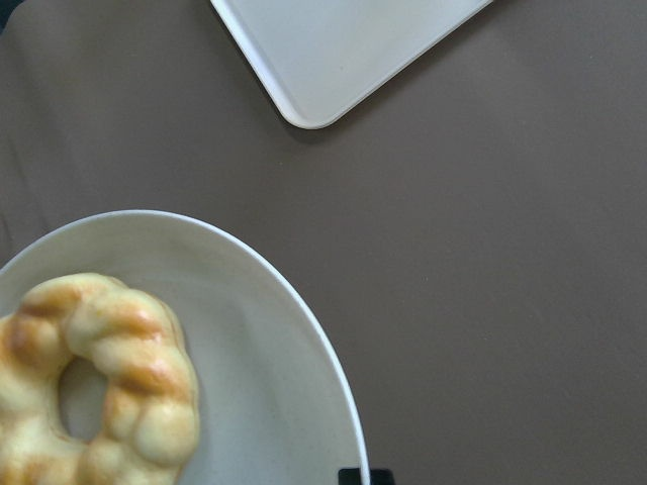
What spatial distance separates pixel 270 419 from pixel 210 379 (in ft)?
0.095

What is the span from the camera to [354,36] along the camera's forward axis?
390 millimetres

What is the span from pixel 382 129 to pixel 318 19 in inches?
4.57

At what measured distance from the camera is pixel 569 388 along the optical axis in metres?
0.319

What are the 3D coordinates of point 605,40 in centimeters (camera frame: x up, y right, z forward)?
(14.2, 19.9, 33.0)

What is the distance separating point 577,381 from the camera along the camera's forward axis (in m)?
0.318

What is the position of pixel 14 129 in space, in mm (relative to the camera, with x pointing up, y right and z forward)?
(122, -341, 512)

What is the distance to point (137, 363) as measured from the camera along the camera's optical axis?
0.550 feet

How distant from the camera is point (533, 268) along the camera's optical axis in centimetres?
33.3

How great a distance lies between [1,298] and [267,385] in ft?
0.399

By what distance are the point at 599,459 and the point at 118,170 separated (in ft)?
1.532

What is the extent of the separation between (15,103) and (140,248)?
451 millimetres

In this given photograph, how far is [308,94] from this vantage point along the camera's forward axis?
39.9cm

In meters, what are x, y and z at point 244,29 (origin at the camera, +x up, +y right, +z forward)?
(0.192, -0.073, 0.425)

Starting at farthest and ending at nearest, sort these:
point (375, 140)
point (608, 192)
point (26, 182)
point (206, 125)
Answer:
point (26, 182), point (206, 125), point (375, 140), point (608, 192)

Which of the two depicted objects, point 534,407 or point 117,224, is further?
point 534,407

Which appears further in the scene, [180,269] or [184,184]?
[184,184]

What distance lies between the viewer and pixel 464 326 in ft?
1.131

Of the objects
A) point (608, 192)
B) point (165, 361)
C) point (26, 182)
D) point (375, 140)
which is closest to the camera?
point (165, 361)

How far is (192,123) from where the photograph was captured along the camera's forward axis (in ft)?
1.432

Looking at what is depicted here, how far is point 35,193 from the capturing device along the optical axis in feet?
1.620

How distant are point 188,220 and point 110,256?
4.1 cm

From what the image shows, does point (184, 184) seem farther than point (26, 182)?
No
